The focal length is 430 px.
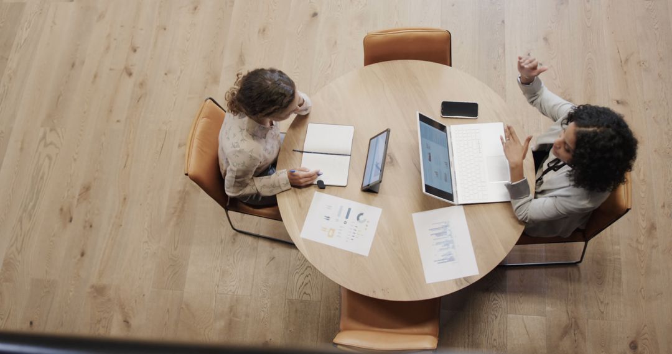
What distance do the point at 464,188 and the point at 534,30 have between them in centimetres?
161

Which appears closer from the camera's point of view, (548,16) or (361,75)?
(361,75)

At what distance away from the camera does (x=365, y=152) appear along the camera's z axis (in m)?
1.86

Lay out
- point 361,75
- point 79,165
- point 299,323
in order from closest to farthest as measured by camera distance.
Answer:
1. point 361,75
2. point 299,323
3. point 79,165

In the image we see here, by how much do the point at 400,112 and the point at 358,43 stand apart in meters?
1.17

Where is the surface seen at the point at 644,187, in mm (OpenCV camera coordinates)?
(1721, 57, 2402)

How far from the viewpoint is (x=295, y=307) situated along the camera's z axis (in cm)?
242

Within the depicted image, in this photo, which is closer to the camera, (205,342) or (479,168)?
(205,342)

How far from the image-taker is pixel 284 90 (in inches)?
66.7

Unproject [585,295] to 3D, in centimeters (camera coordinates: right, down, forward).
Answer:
(131, 62, 227)

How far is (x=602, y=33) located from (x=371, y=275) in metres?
2.26

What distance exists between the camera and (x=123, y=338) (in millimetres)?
281

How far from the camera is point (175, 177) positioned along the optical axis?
2736 millimetres

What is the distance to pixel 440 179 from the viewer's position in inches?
67.3

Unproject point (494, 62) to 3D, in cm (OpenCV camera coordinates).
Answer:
(101, -73, 274)

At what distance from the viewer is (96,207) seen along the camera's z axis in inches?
107

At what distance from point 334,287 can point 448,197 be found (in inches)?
40.2

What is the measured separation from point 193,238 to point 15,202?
1227mm

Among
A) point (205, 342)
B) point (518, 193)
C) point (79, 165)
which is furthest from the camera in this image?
point (79, 165)

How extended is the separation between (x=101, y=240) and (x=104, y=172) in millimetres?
446

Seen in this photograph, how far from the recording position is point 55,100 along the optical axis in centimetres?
299

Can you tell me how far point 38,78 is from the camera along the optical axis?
10.0ft

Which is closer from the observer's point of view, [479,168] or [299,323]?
[479,168]
